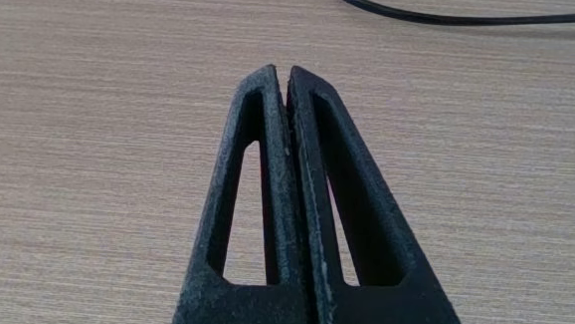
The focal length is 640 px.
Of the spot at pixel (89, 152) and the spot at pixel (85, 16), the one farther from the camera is the spot at pixel (85, 16).
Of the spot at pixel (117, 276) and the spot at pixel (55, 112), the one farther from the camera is the spot at pixel (55, 112).
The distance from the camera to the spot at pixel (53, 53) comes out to 0.261m.
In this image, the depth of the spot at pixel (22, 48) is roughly 0.262m.
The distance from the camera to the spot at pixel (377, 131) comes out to 0.249m.
